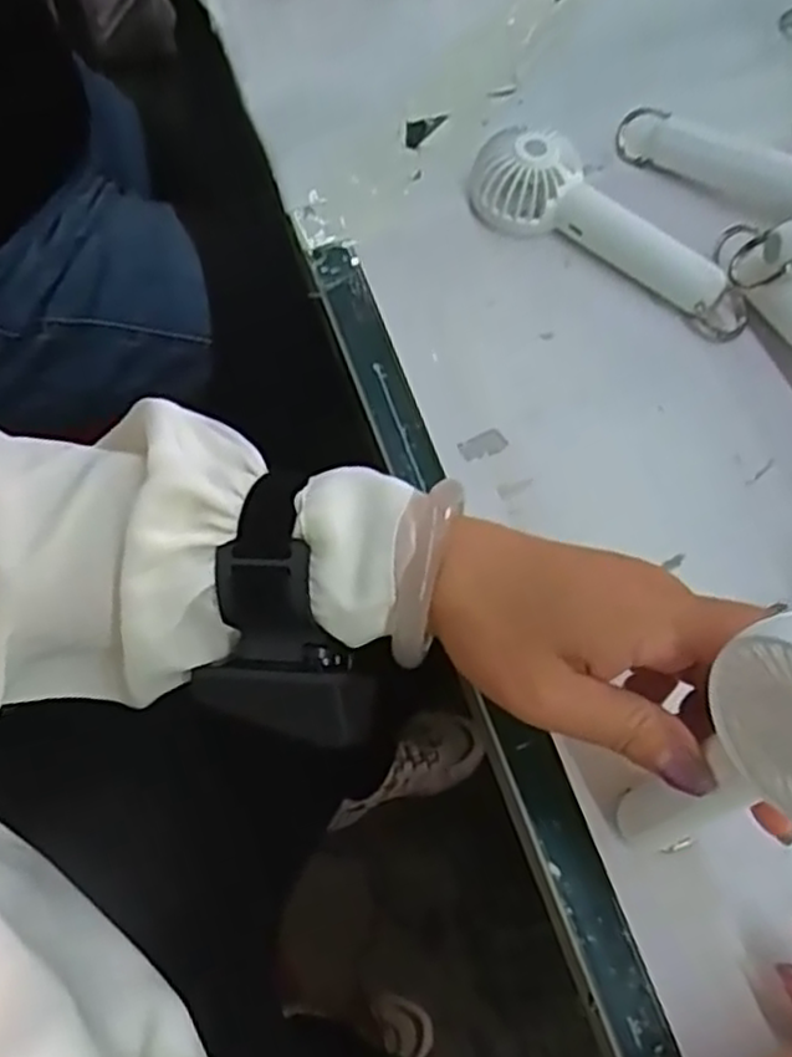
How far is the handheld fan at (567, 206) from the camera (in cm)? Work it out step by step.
Endpoints: (471, 169), (745, 306)
Real size ≈ 16.1 cm
Size in pixels = sqrt((745 - 471)^2 + (306 - 169)^2) = 306 px
Focal length ≈ 850 px
Depth = focal length * real size / size in pixels = 850 * 16.1 / 306 = 44.7 cm
